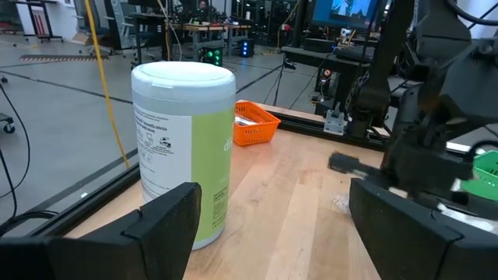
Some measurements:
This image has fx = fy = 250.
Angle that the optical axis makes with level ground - 28°
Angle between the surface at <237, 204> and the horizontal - 0°
